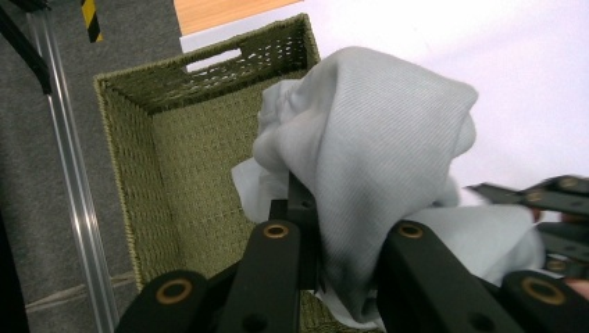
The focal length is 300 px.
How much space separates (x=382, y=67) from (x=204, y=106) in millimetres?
405

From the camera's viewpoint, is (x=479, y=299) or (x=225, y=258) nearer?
(x=479, y=299)

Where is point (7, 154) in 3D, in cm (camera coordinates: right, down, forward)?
(-112.0, -4.7, 116.8)

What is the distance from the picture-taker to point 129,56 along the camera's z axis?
116.2 cm

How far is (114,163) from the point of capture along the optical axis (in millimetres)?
331

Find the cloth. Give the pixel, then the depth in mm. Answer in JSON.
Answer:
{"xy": [375, 160], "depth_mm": 73}

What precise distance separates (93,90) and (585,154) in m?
1.426

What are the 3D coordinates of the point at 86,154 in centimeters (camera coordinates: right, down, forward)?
(-79.7, -4.6, 114.7)

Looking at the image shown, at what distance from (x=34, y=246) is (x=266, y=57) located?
128.8 centimetres

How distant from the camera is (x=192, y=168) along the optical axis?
0.440 m

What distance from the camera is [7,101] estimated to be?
118.8 cm

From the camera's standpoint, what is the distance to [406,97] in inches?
2.97

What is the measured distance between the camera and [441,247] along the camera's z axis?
0.068 metres

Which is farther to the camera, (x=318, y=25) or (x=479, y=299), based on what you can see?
(x=318, y=25)

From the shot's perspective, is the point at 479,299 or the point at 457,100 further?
the point at 457,100

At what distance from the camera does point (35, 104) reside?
1182 mm

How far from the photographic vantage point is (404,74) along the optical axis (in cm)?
7.9

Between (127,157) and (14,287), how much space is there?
1.052 m
